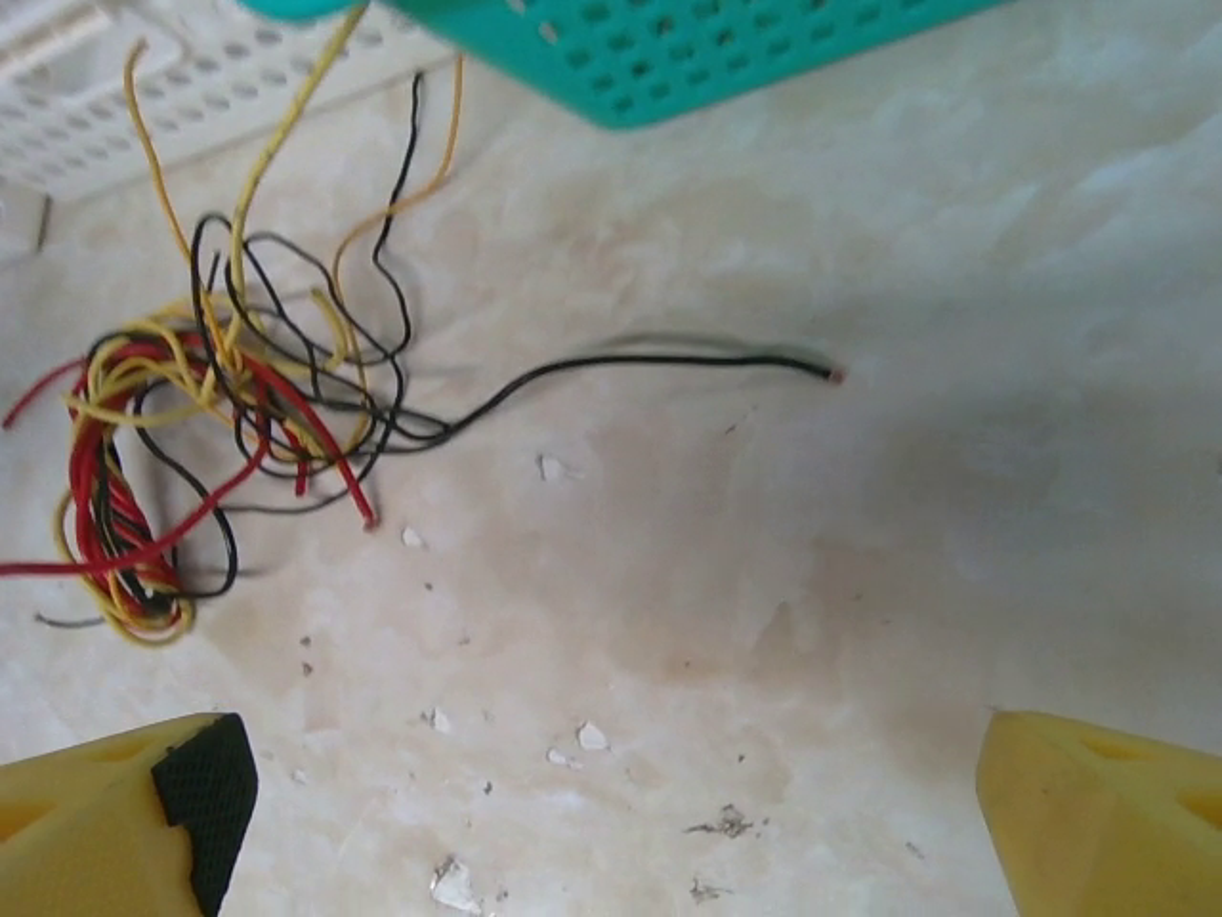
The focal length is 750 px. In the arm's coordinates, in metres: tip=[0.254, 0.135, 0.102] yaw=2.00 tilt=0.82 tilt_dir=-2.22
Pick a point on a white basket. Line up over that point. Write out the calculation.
White basket: pixel (218, 75)
Spot straight below the gripper: (790, 709)
Offset right in the image ≈ -0.178 m
Offset up in the image ≈ 0.210 m
Image right, in the arm's axes = (cos(yaw), sin(yaw)) = (cos(2.00), sin(2.00)) = (-0.416, 0.909)
Image up, in the arm's axes = (-sin(yaw), cos(yaw)) = (-0.909, -0.416)
Move = offset right × image right + offset up × image up = -0.178 × (-0.416, 0.909) + 0.210 × (-0.909, -0.416) = (-0.117, -0.249) m
Goal = tip + move = (0.254, 0.135) + (-0.117, -0.249) = (0.137, -0.114) m
Length of the move = √((-0.117)² + (-0.249)²) = 0.275 m
Lined up already (within 0.02 m)? 0.275 ≥ 0.02, so no
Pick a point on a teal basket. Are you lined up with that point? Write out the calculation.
Teal basket: pixel (625, 62)
Spot straight below the gripper: (790, 709)
Offset right in the image ≈ -0.020 m
Offset up in the image ≈ 0.151 m
Image right, in the arm's axes = (cos(yaw), sin(yaw)) = (cos(2.00), sin(2.00)) = (-0.416, 0.909)
Image up, in the arm's axes = (-sin(yaw), cos(yaw)) = (-0.909, -0.416)
Move = offset right × image right + offset up × image up = -0.020 × (-0.416, 0.909) + 0.151 × (-0.909, -0.416) = (-0.129, -0.081) m
Goal = tip + move = (0.254, 0.135) + (-0.129, -0.081) = (0.125, 0.054) m
Length of the move = √((-0.129)² + (-0.081)²) = 0.152 m
Lined up (within 0.02 m)? 0.152 ≥ 0.02, so no
